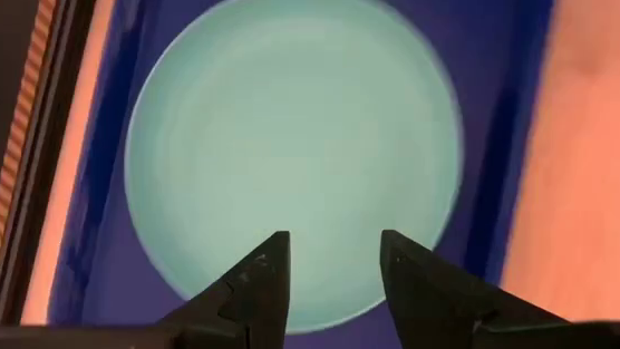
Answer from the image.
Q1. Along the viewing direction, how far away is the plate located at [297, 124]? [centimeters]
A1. 28.8 centimeters.

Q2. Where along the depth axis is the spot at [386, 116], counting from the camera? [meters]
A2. 0.273 meters.

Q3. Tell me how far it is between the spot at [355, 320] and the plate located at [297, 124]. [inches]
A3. 6.2 inches.

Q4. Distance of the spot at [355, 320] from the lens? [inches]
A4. 10.6 inches.

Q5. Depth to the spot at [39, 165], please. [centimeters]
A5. 33.7 centimeters.

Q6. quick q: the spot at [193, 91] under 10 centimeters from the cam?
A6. Nope.

